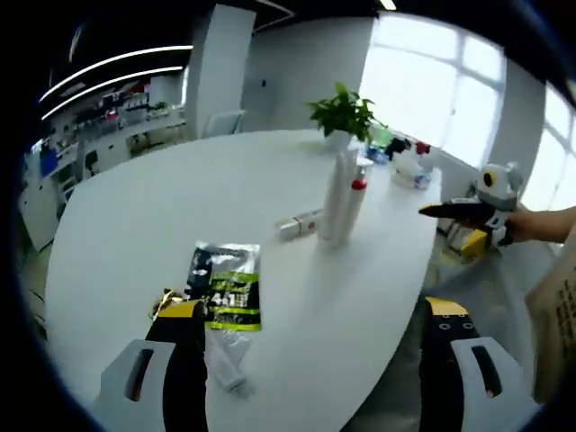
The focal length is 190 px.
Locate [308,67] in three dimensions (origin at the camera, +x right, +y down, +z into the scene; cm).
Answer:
(2.4, -218.8, 207.2)

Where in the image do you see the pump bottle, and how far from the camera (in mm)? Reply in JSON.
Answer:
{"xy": [354, 198], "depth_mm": 327}

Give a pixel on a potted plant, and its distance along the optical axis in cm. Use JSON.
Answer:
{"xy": [345, 112], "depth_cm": 85.1}

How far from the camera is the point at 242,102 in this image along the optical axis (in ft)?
9.647

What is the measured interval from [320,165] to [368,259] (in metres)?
0.514

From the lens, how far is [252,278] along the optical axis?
277 millimetres

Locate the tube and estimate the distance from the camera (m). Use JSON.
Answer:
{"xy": [333, 196], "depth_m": 0.282}

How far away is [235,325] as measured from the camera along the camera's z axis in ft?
0.685

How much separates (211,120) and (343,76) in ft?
6.311

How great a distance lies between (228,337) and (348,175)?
0.926 feet

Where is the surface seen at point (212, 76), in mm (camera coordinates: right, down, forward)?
(-1235, -1903, 1742)

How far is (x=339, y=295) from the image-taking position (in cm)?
27.9

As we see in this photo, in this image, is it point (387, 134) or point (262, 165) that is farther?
point (387, 134)

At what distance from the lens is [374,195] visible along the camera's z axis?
605 millimetres

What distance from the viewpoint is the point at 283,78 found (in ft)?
7.649

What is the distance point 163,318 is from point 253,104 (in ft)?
11.825

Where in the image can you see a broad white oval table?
[135, 207]

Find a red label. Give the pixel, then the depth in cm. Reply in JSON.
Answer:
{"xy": [298, 223], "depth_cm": 36.8}

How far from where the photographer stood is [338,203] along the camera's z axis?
29.2 cm

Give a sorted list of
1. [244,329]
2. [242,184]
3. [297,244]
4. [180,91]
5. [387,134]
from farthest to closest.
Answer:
[180,91] > [387,134] > [242,184] > [297,244] > [244,329]

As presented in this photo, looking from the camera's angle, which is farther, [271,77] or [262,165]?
[271,77]

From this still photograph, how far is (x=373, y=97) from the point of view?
6.115 feet
